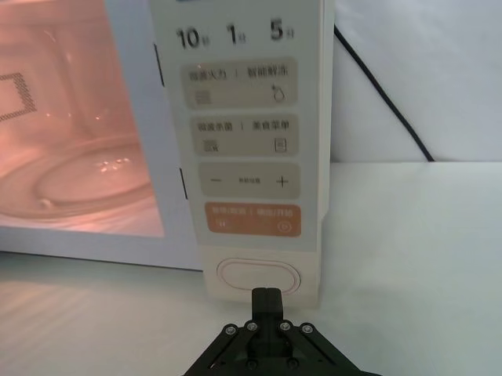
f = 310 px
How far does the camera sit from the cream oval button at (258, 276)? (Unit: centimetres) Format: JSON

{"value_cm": 21.0}

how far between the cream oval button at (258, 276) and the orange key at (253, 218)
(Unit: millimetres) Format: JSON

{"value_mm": 46}

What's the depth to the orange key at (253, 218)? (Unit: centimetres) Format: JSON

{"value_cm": 18.8}

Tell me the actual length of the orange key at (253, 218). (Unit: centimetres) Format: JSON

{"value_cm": 5.9}

